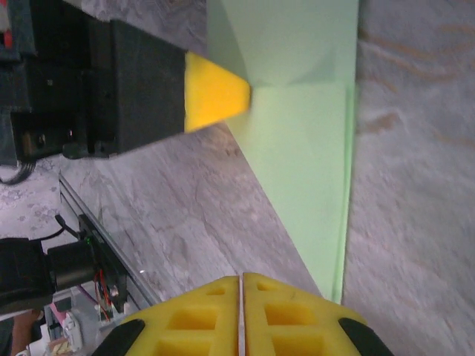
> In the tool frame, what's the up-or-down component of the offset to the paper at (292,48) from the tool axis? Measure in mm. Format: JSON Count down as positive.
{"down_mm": -69}
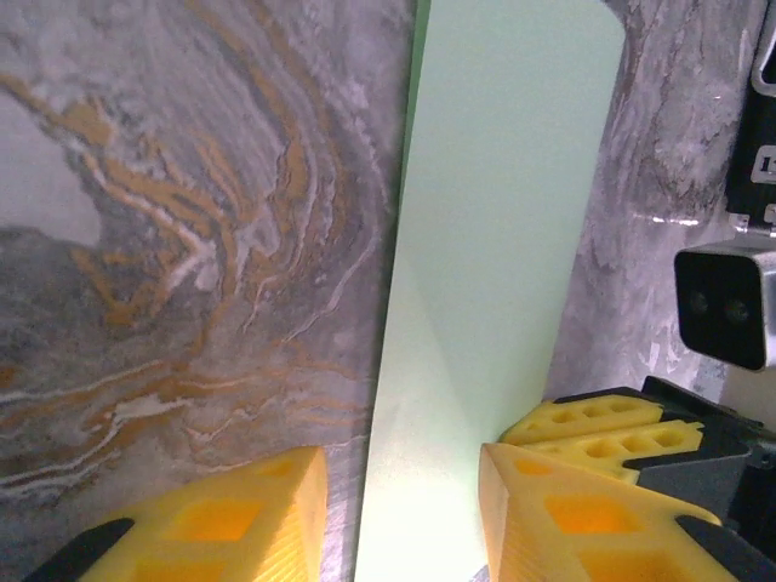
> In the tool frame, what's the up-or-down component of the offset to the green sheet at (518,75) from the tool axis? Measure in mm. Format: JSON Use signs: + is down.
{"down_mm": -69}
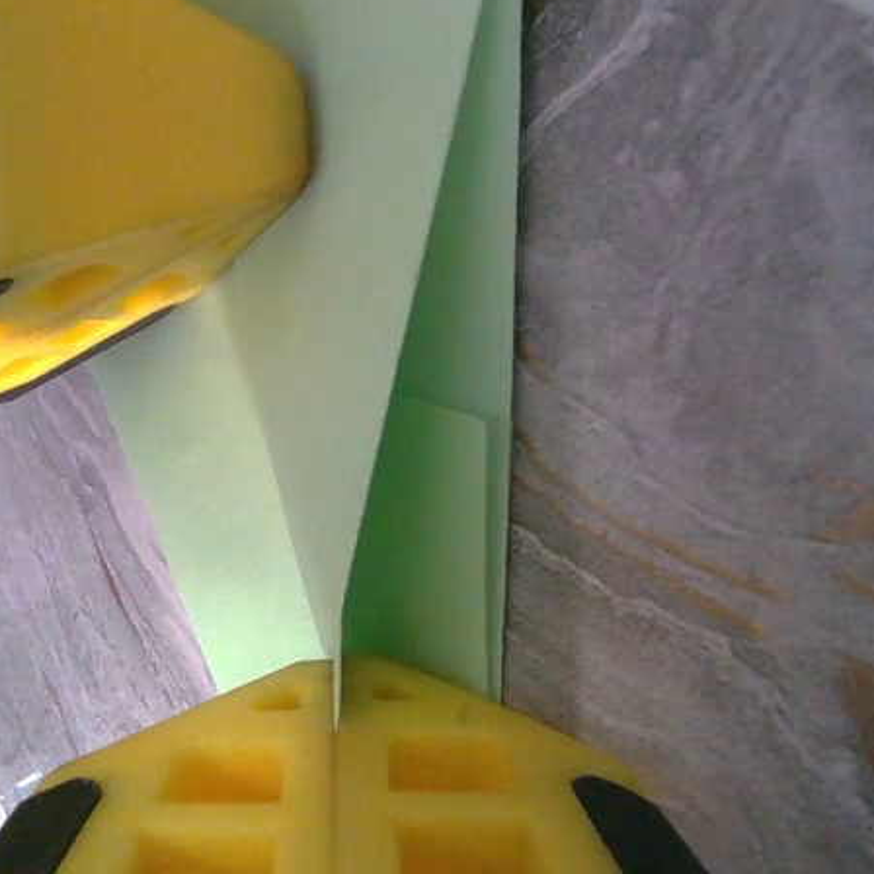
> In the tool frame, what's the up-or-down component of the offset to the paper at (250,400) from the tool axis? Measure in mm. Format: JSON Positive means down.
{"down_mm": -27}
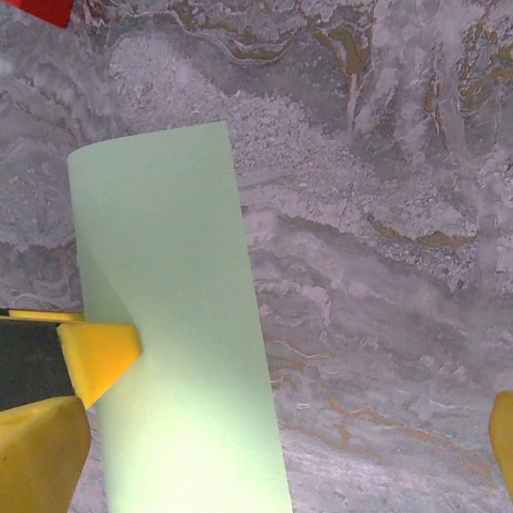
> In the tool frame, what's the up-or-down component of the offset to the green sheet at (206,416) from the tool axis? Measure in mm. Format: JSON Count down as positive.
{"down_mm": 81}
